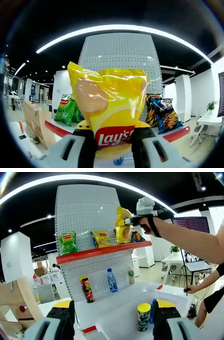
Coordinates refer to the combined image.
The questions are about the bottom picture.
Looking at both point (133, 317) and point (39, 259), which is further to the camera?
point (39, 259)

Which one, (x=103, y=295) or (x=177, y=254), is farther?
(x=177, y=254)

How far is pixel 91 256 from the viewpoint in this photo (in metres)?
0.421

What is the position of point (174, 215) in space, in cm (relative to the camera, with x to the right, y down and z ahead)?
(332.7, -221.1, 336.6)

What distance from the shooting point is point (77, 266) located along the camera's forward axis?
665 millimetres

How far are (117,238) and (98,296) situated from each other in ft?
1.708

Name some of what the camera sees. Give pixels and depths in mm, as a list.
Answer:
- basket (131, 324): 382 mm
- red shelf (102, 251): 449 mm

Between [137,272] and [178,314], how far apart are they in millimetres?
3794

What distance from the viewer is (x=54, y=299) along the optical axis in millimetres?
1179

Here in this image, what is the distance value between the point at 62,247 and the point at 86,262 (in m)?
0.307

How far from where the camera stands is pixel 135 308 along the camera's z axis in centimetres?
41.4

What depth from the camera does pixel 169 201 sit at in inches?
99.19

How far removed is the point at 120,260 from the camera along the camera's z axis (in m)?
0.867

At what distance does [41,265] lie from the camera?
4.188m

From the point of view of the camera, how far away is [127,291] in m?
0.672

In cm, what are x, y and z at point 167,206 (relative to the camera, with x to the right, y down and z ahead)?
(207.5, -187.9, 234.6)

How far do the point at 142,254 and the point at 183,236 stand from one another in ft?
14.565

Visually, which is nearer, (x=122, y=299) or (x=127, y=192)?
(x=122, y=299)
